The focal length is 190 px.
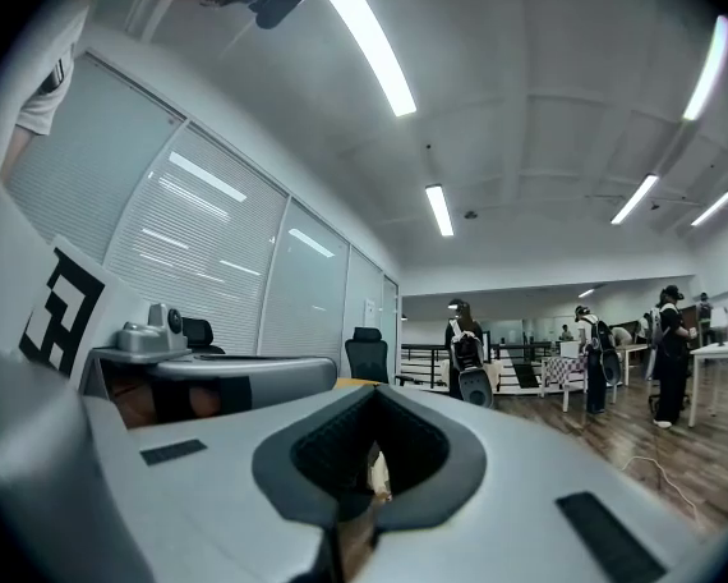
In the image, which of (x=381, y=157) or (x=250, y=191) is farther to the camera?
(x=381, y=157)

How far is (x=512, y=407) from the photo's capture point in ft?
7.175

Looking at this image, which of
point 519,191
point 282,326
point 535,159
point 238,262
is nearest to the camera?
point 238,262

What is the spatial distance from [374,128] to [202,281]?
2.565 meters

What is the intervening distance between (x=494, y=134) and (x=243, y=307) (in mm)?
3487

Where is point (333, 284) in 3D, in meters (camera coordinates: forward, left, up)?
(2.253, 0.354, 0.083)

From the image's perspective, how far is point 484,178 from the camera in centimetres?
255.1

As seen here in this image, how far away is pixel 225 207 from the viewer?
1187mm

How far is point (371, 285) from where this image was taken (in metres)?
3.107

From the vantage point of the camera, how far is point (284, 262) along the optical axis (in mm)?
1650

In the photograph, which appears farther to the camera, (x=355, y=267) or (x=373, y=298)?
(x=373, y=298)

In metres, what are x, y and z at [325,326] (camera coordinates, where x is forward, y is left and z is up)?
(2.050, 0.424, -0.379)

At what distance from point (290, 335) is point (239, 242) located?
2.877 ft

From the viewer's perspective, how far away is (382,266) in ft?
11.618

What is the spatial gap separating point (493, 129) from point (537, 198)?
69.17 inches

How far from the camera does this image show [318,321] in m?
1.976

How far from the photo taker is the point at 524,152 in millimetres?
1896

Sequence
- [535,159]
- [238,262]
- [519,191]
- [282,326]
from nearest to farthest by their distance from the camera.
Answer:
[238,262]
[282,326]
[535,159]
[519,191]

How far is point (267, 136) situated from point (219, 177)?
2.480ft

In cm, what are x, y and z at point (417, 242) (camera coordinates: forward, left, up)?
(445.2, -127.3, 119.7)

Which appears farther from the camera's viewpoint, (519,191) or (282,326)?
(519,191)

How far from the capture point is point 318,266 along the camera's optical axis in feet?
6.719

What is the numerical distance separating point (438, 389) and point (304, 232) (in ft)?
12.187
